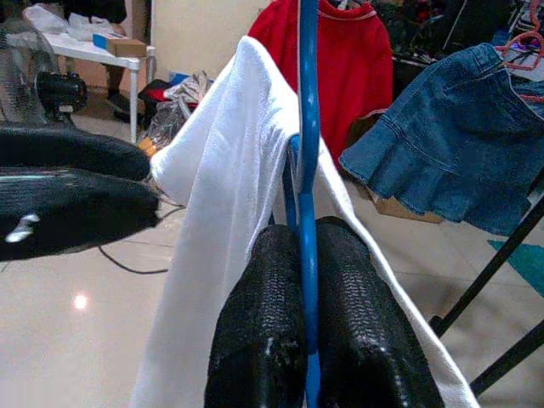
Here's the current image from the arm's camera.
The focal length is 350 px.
(1) What's the distance from my viewpoint to the spot at pixel (141,206)? Measure in centimeters.
Solution: 10.7
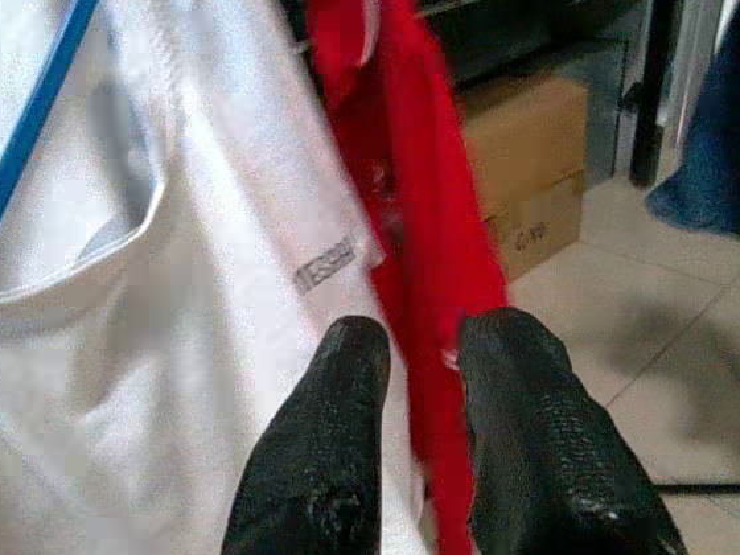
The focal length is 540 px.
(2) What's the distance from my viewpoint to the spot at pixel (31,374)? Measure in centimeters.
Solution: 19.9
